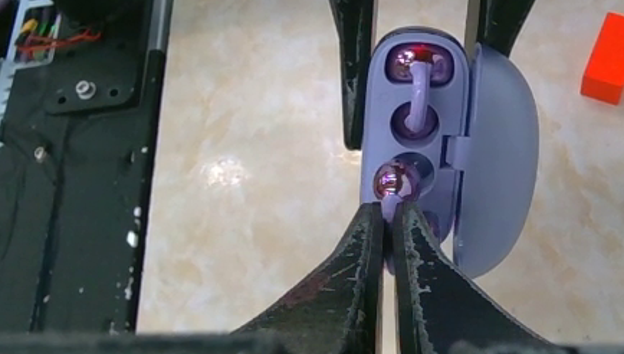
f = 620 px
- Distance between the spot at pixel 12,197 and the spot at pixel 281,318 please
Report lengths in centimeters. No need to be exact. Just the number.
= 42
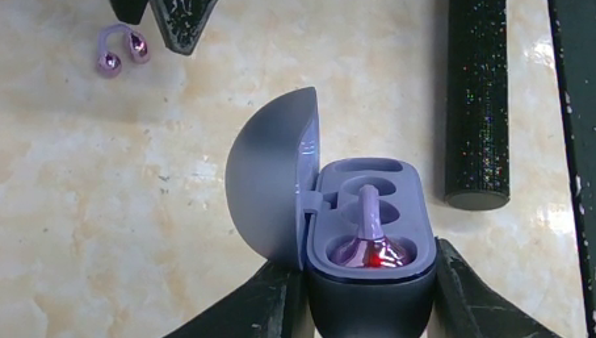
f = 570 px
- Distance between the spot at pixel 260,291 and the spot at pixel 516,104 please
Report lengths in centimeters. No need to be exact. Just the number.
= 33
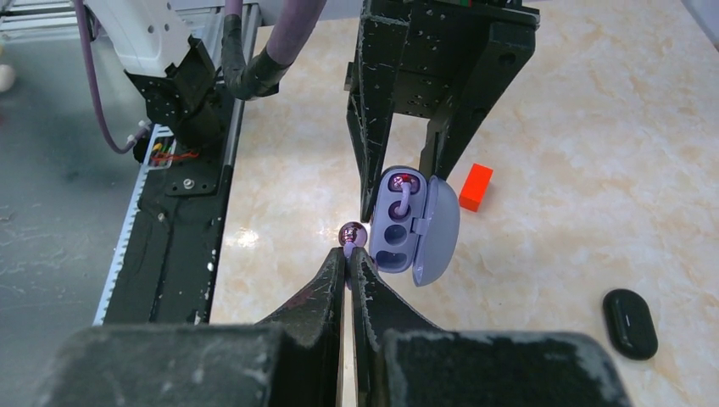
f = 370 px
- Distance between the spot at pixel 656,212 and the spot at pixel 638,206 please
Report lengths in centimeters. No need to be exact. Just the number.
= 2
